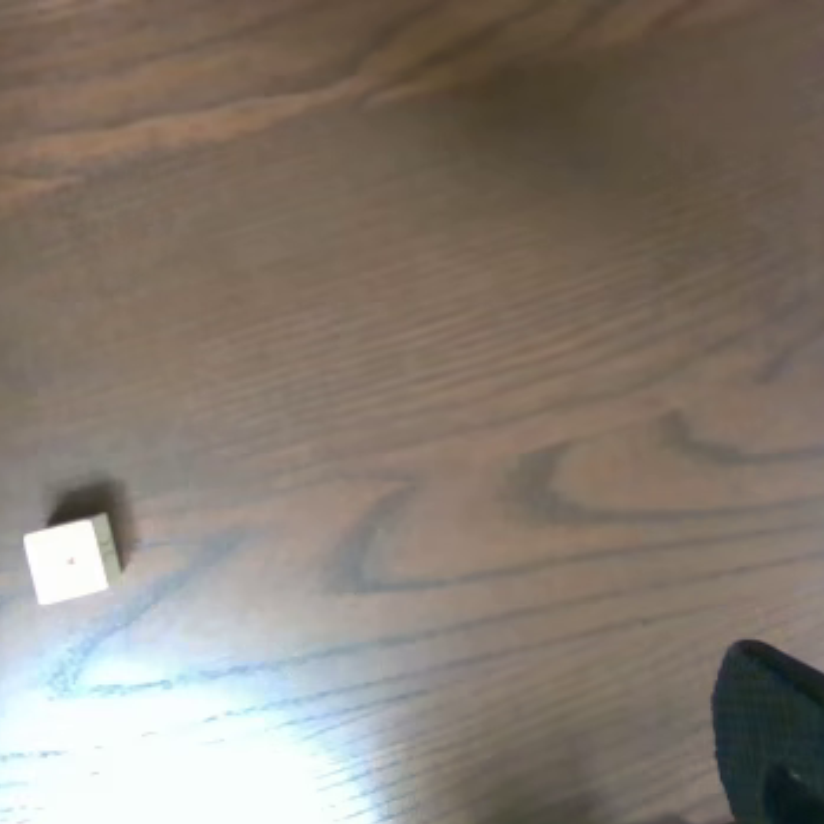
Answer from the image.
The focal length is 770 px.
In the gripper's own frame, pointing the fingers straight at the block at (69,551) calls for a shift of 4 inches left and 4 inches down.
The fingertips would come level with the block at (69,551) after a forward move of 8 inches.
